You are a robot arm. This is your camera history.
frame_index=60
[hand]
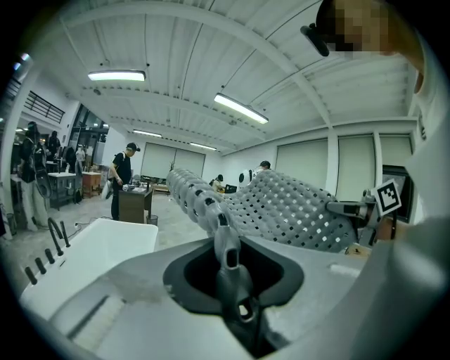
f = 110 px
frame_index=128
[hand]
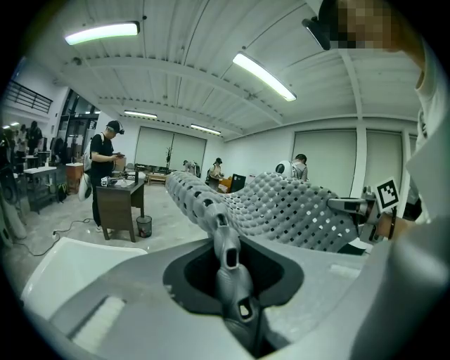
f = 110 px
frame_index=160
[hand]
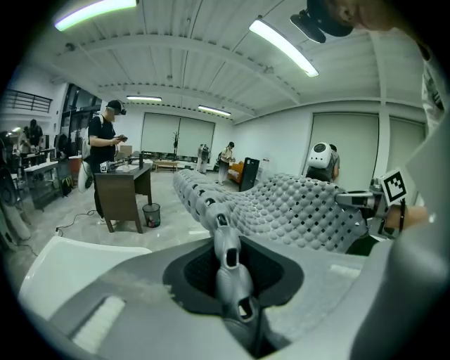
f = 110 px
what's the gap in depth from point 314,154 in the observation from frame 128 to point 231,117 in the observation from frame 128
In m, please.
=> 1.07 m
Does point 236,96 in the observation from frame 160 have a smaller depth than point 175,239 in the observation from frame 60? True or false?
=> false
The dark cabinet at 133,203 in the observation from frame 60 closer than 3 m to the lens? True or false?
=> true
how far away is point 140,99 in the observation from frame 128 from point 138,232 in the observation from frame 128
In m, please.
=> 3.55 m
